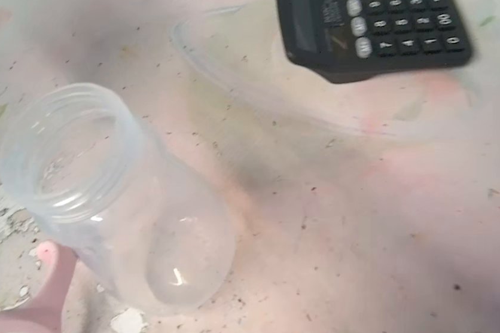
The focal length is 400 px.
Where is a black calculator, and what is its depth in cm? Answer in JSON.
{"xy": [368, 17], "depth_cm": 32.6}
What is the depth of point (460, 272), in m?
0.237
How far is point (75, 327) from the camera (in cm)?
25.7
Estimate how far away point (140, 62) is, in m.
0.371
